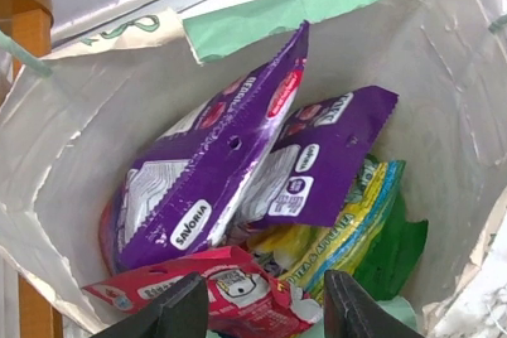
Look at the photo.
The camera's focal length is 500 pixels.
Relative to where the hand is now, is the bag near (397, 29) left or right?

right

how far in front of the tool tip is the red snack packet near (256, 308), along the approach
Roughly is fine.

about 3 cm

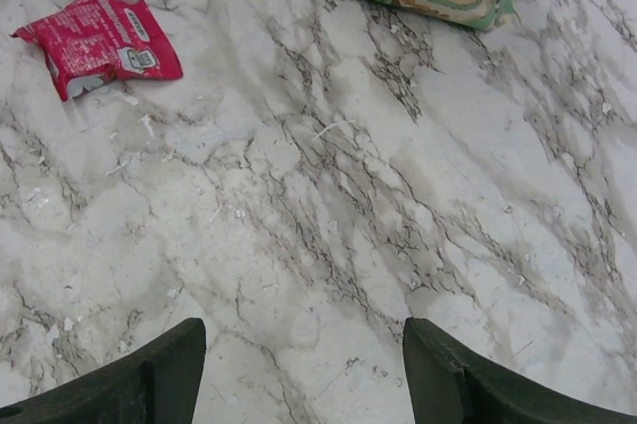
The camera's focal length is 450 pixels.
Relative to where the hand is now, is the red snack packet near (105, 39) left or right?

left

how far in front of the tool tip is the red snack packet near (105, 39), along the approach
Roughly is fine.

about 26 cm

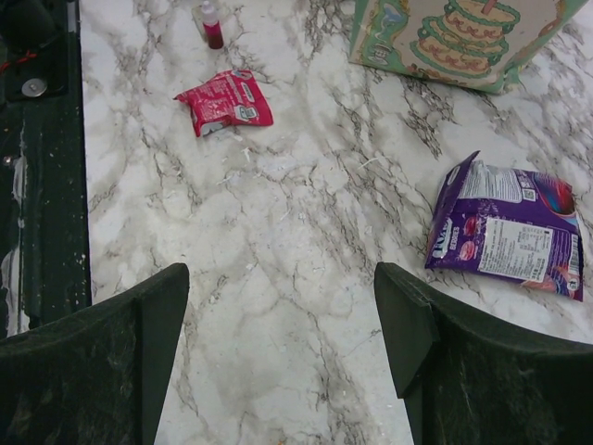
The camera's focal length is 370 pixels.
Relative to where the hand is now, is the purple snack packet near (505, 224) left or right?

right

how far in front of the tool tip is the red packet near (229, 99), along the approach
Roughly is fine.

about 29 cm

